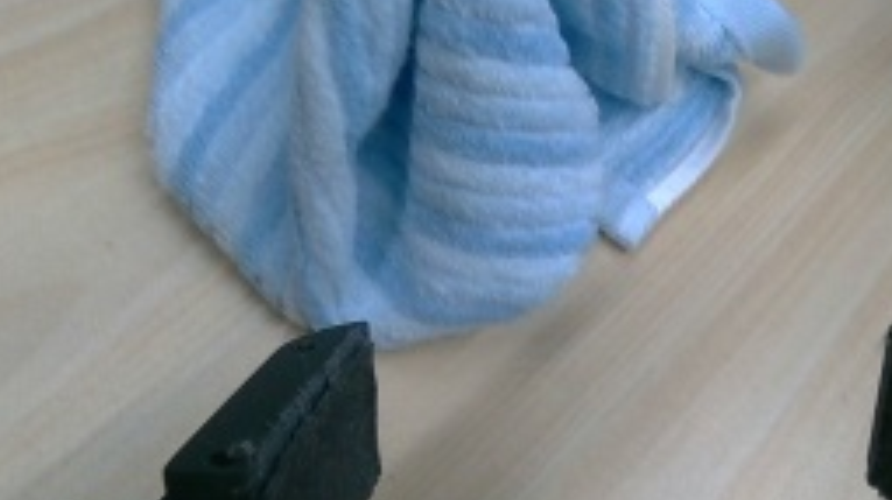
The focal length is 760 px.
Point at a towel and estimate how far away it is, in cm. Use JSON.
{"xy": [466, 99], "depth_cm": 13.8}
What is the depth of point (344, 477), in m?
0.089
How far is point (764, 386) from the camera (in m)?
0.197
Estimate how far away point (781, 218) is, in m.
0.220
